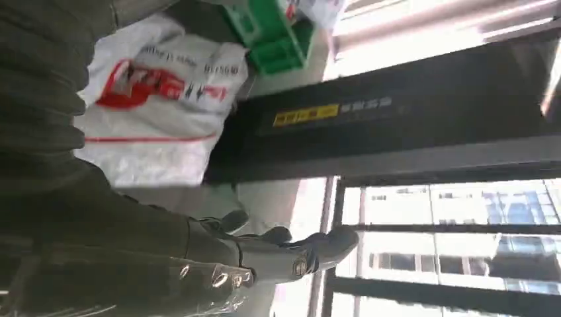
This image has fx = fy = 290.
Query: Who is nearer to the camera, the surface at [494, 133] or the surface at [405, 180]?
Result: the surface at [494, 133]
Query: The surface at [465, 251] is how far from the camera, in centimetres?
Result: 215.4 cm
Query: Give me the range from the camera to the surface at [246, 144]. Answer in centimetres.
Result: 37.7 cm
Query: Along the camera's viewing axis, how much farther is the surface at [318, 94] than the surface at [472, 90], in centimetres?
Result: 9.9 cm
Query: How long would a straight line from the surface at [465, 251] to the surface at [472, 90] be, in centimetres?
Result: 236.3 cm
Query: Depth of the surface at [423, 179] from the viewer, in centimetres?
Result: 241.8 cm
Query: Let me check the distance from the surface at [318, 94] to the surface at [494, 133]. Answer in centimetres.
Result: 19.9 cm
